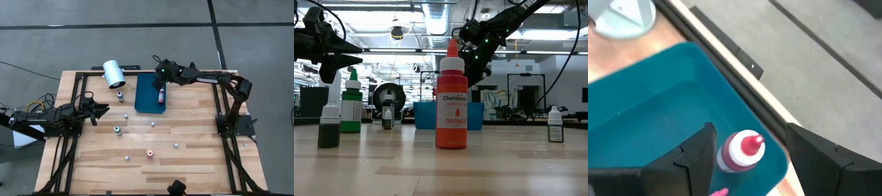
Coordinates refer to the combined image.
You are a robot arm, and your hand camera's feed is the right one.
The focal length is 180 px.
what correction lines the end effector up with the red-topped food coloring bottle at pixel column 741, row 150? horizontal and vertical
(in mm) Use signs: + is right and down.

(-5, +33)

